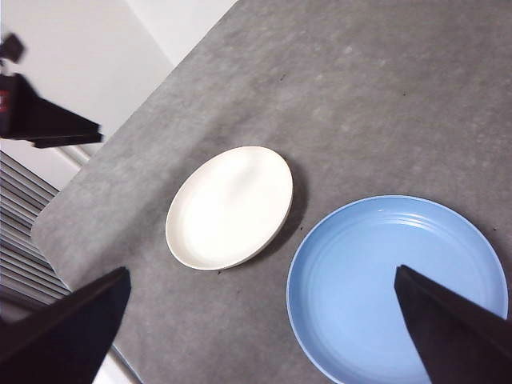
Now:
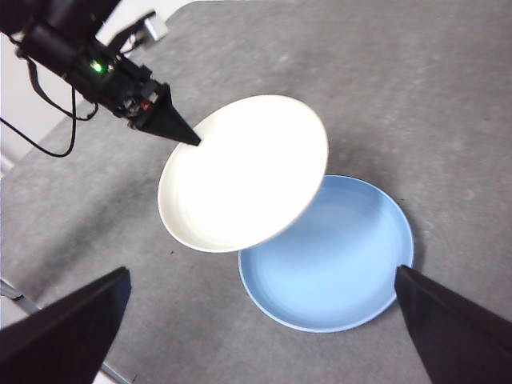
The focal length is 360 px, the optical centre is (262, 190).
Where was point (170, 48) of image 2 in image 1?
[227, 44]
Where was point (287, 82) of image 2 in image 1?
[351, 77]
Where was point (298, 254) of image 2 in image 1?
[356, 289]
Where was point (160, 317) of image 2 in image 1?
[204, 345]
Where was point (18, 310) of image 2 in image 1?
hidden
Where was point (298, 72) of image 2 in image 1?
[364, 65]
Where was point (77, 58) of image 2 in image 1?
moved
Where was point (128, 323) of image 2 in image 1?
[172, 347]
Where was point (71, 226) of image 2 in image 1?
[126, 234]
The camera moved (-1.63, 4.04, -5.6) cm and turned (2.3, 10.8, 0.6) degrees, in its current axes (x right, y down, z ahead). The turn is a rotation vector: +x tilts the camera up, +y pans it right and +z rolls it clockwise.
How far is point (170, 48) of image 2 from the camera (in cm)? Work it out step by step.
In image 1: (227, 44)
Lens distortion: small
Without the rotation = (227, 44) rotated by (-2.3, -10.8, -0.6) degrees = (156, 56)
Disparity in x = 156 - 170 = -14 px
Pixels from centre = 156 - 262 = -106 px
Depth = (focal length * move right - pixels from centre * move ahead) / disparity = (360 * (-1.63) - (-106) * (-5.6)) / (-14) = (-586.8 - 593.6) / (-14) = -1180.4 / (-14) = 84.3 cm
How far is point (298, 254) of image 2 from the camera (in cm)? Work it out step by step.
In image 1: (356, 289)
Lens distortion: small
Without the rotation = (356, 289) rotated by (-2.3, -10.8, -0.6) degrees = (288, 301)
Disparity in y = 301 - 254 = 47 px
Pixels from centre = 301 - 190 = 111 px
Depth = (focal length * move down - pixels from centre * move ahead) / disparity = (360 * 4.04 - 111 * (-5.6)) / 47 = (1454.4 - (-621.6)) / 47 = 2076 / 47 = 44.2 cm
